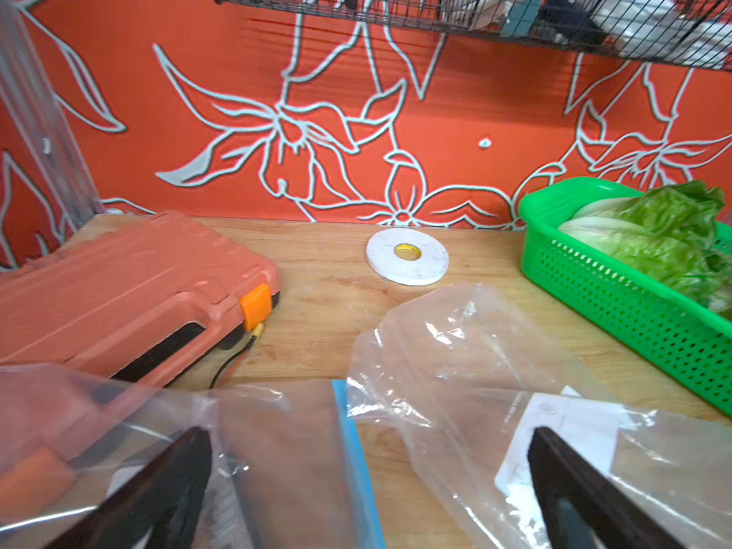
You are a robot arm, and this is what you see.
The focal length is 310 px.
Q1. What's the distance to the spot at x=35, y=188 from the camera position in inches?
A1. 15.7

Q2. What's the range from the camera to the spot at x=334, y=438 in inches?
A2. 10.6

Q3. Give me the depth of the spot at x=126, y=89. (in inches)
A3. 15.7

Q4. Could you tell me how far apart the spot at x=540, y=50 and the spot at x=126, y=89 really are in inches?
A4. 21.8

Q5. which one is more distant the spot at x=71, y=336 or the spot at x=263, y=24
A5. spot at x=263, y=24

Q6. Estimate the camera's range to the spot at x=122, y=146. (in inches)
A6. 17.2

